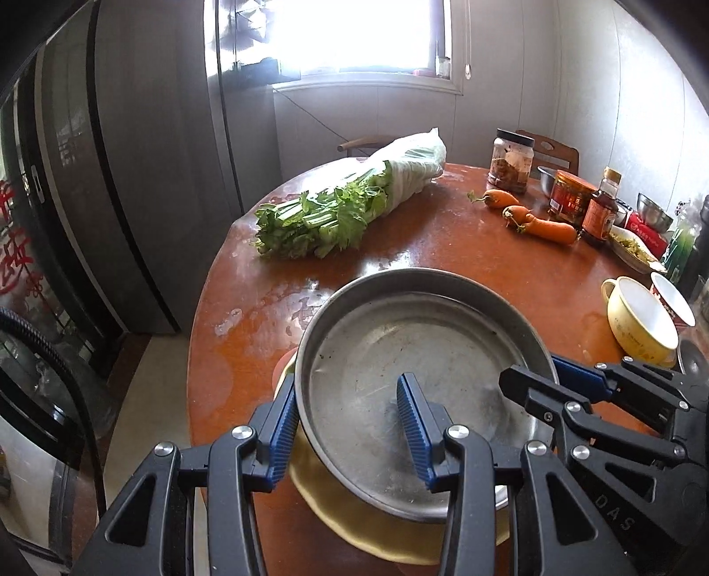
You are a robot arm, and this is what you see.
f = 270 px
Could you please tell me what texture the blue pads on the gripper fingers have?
Ridged, with fine parallel grooves
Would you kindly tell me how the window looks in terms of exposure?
The window is overexposed and appears almost pure white.
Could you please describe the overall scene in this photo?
A reddish-brown wooden table stands in a room with a bright window, with black and blue gripper fingers in the foreground. A round metal pan sits near the front of the table, with leafy green vegetables in a pale wrapping and some carrots further back. Jars, bottles, bowls and cups are gathered along the right side.
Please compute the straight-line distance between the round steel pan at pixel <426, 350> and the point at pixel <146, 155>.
92.5 cm or so.
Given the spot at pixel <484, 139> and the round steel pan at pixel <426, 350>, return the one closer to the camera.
The round steel pan at pixel <426, 350> is nearer.
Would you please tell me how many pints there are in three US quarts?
Six pints
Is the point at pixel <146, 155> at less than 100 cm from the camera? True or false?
True.
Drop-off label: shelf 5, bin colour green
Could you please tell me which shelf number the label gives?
Shelf 5
